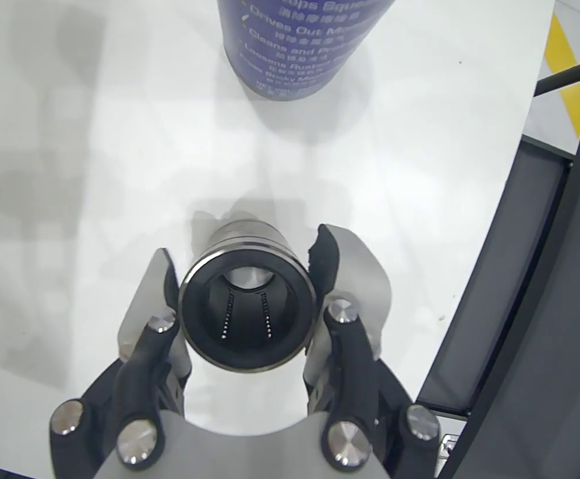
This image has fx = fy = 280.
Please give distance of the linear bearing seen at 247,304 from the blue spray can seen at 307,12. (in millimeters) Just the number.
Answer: 117
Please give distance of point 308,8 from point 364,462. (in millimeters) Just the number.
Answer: 102
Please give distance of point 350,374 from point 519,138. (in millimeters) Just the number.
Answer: 180
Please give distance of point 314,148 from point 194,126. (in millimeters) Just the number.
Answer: 66
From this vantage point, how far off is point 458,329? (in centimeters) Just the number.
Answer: 78.8
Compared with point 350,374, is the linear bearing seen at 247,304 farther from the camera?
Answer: Yep
